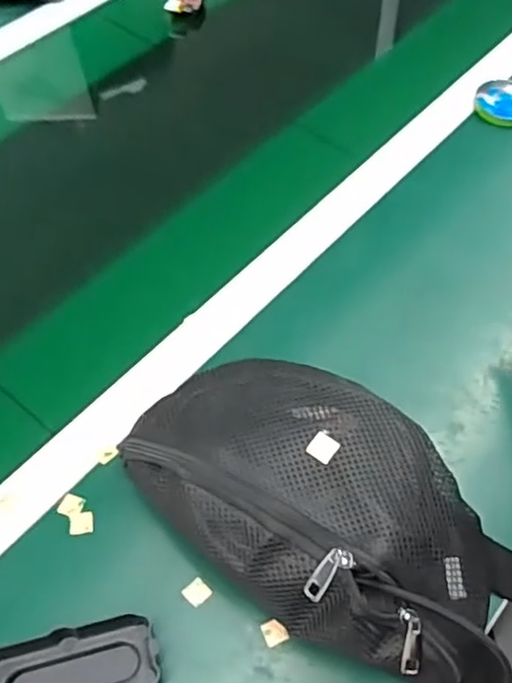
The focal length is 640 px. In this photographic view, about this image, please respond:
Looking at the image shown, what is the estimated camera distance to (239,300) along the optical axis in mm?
577

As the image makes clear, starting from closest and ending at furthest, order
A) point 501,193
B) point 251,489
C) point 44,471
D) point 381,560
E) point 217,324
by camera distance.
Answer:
point 381,560 < point 251,489 < point 44,471 < point 217,324 < point 501,193

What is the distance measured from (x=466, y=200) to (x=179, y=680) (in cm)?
52.8

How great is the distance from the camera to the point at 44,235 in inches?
25.81

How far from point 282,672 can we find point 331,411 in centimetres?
17.7

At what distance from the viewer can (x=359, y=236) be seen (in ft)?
2.075

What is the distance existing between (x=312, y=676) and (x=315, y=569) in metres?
0.093

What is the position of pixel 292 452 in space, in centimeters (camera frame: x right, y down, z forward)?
(2.3, 7.0, 39.5)

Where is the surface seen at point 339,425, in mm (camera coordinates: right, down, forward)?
(54, 54, 400)

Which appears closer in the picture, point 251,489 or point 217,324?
point 251,489

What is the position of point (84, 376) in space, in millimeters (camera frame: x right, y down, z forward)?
(-146, 32, 567)

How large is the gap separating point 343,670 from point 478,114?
595 millimetres

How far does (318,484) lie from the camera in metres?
0.381

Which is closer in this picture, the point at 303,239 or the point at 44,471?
the point at 44,471

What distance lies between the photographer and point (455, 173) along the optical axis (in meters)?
0.677

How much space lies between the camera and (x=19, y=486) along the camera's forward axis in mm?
483

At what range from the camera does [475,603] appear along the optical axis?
0.378 metres

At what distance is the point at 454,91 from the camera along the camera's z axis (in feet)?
2.412

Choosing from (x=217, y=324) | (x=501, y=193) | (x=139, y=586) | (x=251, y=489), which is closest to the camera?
(x=251, y=489)

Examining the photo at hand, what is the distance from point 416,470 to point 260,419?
0.347ft

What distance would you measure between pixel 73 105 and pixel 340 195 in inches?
19.09

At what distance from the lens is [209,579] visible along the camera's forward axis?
43.8 centimetres

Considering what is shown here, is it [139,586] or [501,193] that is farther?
[501,193]
